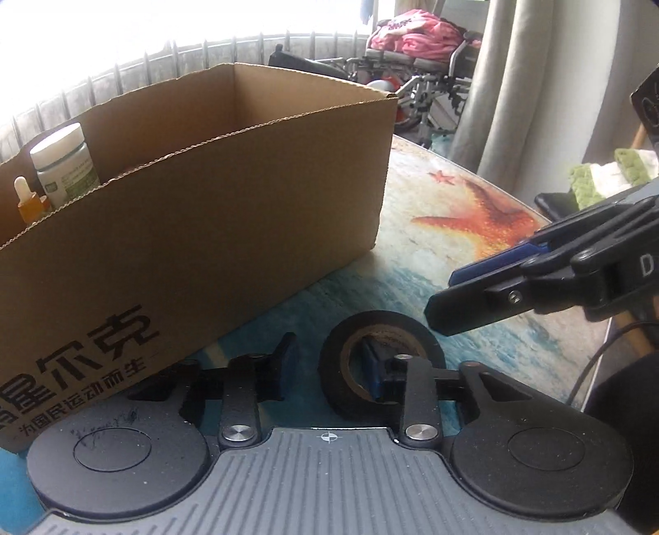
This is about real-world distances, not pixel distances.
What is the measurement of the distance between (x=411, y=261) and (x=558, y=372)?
0.134 metres

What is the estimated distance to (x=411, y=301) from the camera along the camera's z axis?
0.198m

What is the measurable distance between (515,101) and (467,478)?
1073 millimetres

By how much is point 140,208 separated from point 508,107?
1064mm

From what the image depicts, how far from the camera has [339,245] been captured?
0.190 metres

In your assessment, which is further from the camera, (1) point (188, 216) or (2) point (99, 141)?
(2) point (99, 141)

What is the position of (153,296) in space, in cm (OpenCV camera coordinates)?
(-7.6, 1.1, 11.5)

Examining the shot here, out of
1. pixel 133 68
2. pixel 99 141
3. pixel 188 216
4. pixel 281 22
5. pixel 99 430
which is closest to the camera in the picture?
pixel 99 430

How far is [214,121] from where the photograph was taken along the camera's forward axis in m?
0.265

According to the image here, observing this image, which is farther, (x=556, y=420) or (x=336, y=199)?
(x=336, y=199)

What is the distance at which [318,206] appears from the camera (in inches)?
5.94

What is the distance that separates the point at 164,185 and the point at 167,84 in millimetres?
209

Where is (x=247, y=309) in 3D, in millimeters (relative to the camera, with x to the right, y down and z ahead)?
(-49, 22, 171)

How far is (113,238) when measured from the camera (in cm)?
8.6

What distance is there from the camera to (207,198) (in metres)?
0.104

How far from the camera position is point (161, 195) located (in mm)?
89

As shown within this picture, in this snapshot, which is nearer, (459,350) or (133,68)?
(459,350)

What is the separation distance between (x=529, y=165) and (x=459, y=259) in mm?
981

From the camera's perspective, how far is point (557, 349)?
0.532 ft

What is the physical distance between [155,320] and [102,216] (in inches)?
2.46

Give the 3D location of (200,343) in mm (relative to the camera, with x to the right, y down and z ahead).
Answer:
(-75, 41, 161)

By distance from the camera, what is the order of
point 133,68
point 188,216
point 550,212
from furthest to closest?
point 133,68, point 550,212, point 188,216

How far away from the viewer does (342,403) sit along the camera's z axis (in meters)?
0.132
